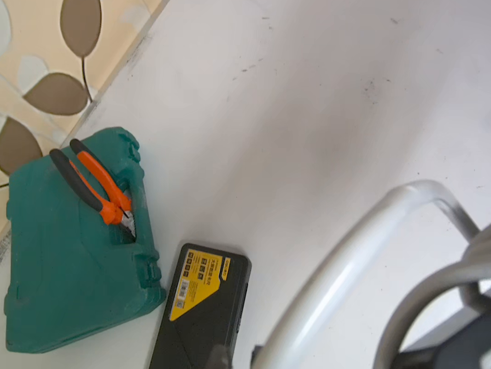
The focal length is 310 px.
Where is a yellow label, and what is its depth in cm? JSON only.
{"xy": [201, 282], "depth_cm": 36.3}
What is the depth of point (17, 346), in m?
0.357
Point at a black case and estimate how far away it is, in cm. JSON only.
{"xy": [207, 328], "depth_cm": 34.4}
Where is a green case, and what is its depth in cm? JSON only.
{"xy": [84, 283], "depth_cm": 36.4}
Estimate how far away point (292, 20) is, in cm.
49.1
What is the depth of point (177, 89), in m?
0.499
